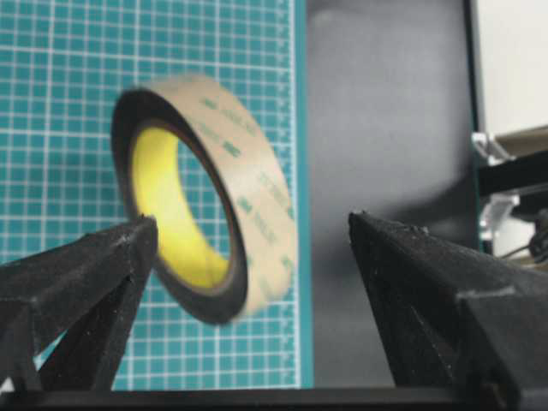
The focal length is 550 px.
- Work out how far the surface at (343, 116) is from the surface at (292, 158). Measure in m.
- Close to 0.05 m.
- The surface at (348, 25) is how far from the surface at (304, 120) in m?
- ~0.08 m
- What's the camera depth reading for the surface at (292, 158) in m?
- 0.35 m, roughly.
- Could you estimate how far the surface at (343, 116) is from the camera in m?
- Depth: 0.36 m.
